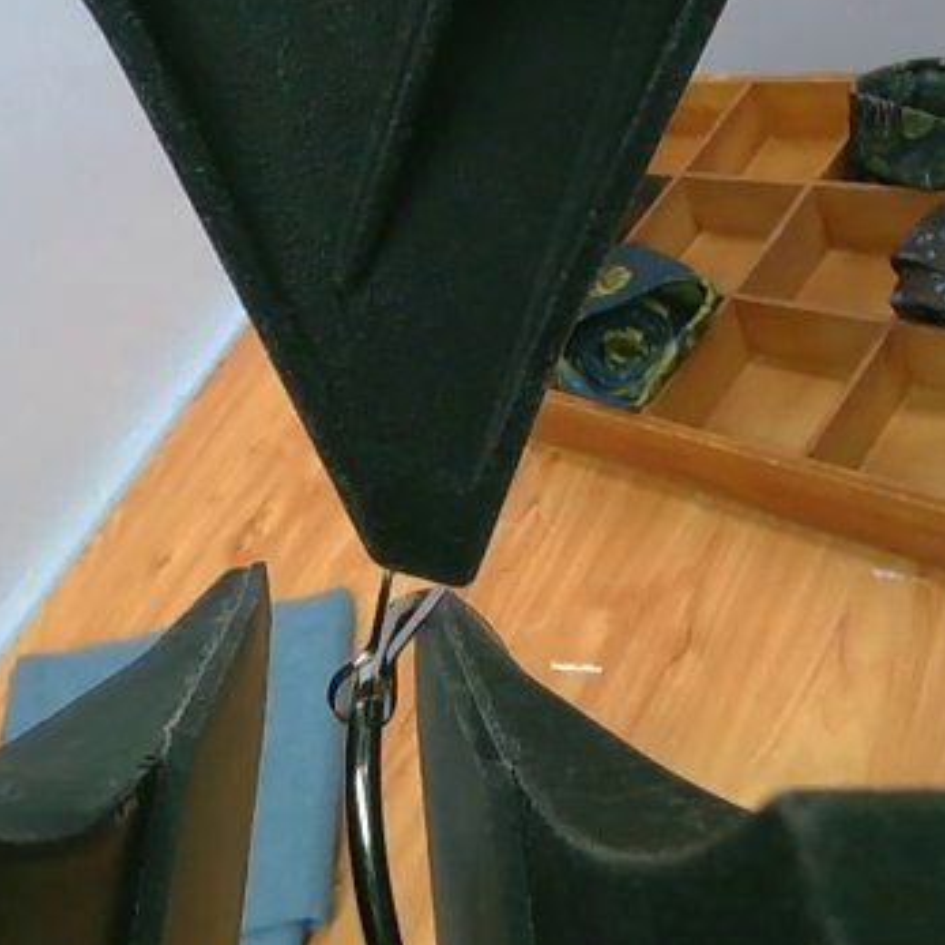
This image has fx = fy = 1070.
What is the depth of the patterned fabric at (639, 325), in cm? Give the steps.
True span: about 8.0 cm
Endpoints: (601, 401), (672, 260)
Span in the image = sqrt((672 - 601)^2 + (401 - 260)^2) = 158 px
Depth = focal length * true span / span in the image = 1070 * 8.0 / 158 = 54.2 cm
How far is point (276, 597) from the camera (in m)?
0.648
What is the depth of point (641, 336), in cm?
55.7
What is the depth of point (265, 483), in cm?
72.5
